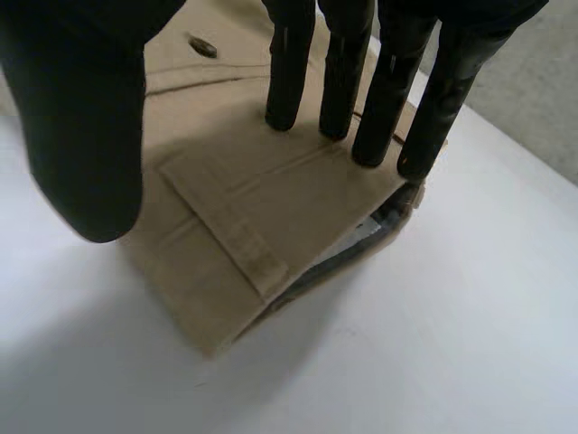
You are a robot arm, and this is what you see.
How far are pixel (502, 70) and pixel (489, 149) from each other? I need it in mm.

145

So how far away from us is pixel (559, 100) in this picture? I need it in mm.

511

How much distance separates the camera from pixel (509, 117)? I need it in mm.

553

